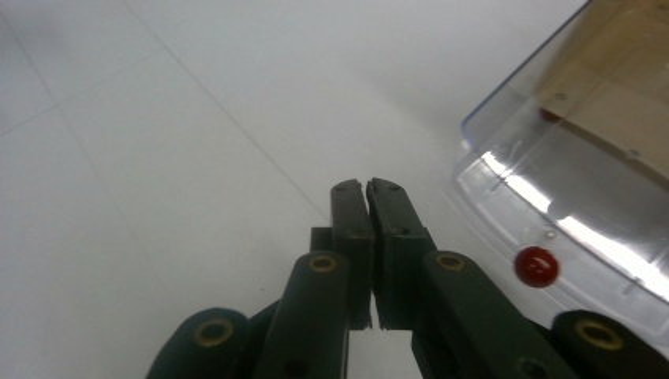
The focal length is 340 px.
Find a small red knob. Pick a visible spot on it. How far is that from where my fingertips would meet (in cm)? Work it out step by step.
Where the fingertips would meet: pixel (361, 209), depth ≈ 11.2 cm
Small red knob: pixel (537, 266), depth ≈ 14.0 cm
Forward = object depth − fingertip depth = 14.0 − 11.2 = 2.8 cm
Right of the fingertips ≈ 7.5 cm
Down from the fingertips ≈ 2.5 cm
Straight-line distance = √(forward² + right² + down²) = √(2.8² + 7.5² + 2.5²) = 8.4 cm
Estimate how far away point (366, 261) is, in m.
0.078
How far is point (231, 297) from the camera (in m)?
0.179
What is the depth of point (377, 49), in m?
0.264
